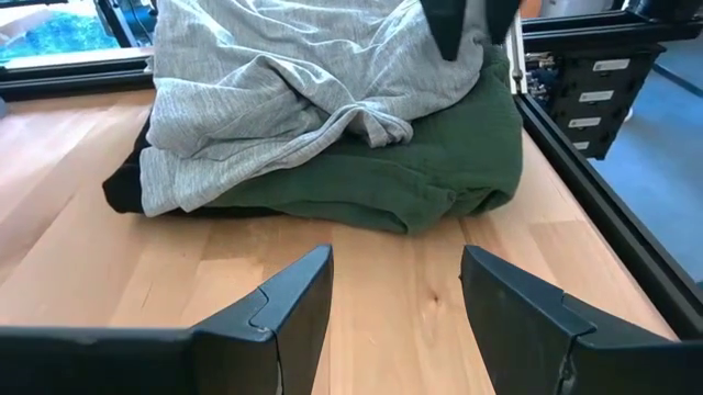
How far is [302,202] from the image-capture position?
0.256m

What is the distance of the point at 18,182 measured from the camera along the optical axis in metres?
0.337

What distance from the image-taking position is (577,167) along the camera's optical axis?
0.286 m

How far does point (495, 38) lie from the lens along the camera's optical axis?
273 millimetres

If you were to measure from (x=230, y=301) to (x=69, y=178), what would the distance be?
0.239 m

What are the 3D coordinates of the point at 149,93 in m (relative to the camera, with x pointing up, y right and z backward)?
(0.140, -0.265, -0.456)

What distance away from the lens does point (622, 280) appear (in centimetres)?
21.7

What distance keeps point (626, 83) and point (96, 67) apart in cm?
72.1

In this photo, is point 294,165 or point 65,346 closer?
point 65,346

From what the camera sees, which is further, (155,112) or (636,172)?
(636,172)

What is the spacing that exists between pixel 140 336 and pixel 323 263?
0.182 feet

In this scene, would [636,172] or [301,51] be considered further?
[636,172]

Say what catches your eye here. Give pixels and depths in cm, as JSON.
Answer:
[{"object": "light grey garment", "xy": [297, 89], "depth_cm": 24.0}]

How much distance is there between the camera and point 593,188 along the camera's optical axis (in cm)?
26.7

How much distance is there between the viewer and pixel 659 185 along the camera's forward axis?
4.429 ft

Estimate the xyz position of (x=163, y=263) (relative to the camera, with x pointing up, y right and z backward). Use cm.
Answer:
(-4.5, -13.7, -25.2)

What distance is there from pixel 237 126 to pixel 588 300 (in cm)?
24.2

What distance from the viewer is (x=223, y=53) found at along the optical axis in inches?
10.20
